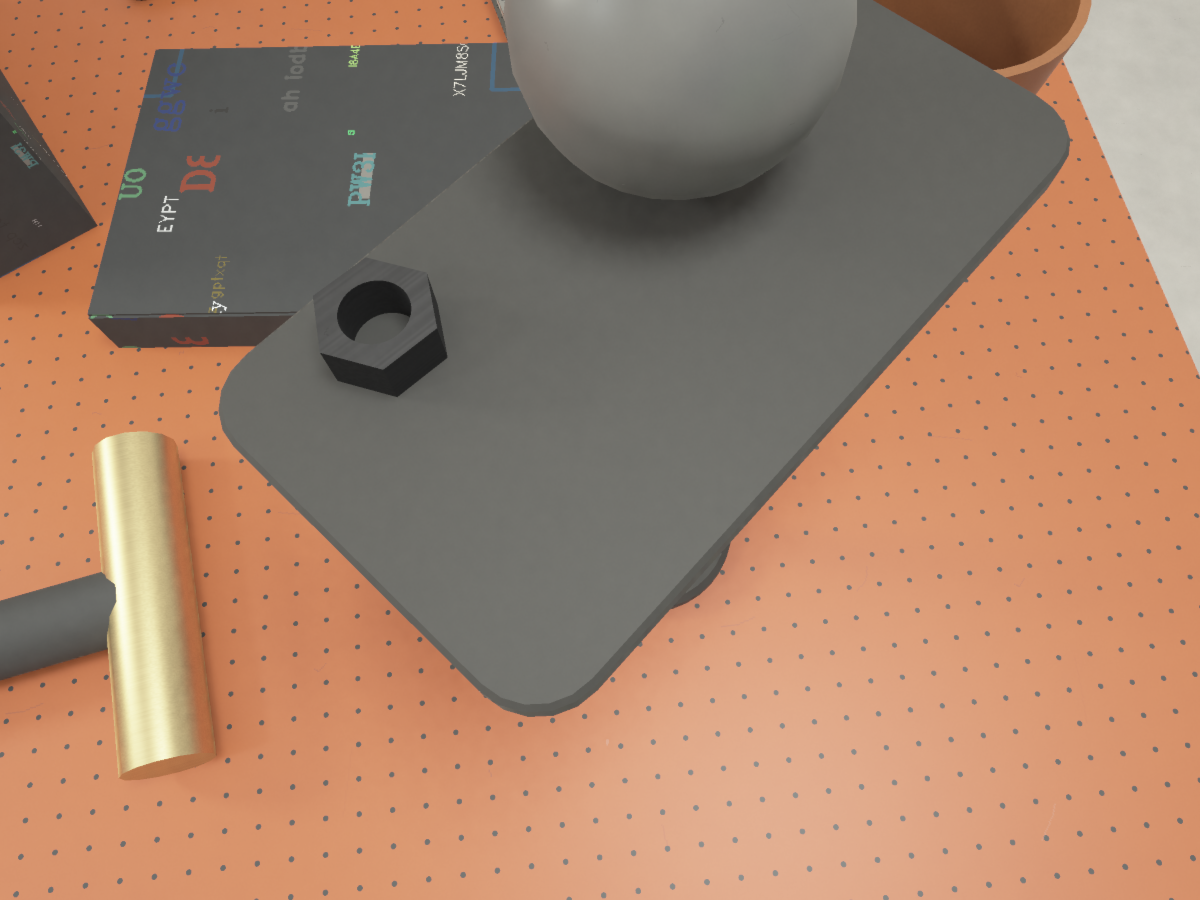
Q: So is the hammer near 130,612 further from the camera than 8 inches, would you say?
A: Yes.
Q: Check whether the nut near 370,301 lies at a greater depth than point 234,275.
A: No.
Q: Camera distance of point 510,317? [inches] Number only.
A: 6.2
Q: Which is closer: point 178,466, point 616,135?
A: point 616,135
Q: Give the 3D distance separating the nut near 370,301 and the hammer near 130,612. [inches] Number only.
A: 7.1
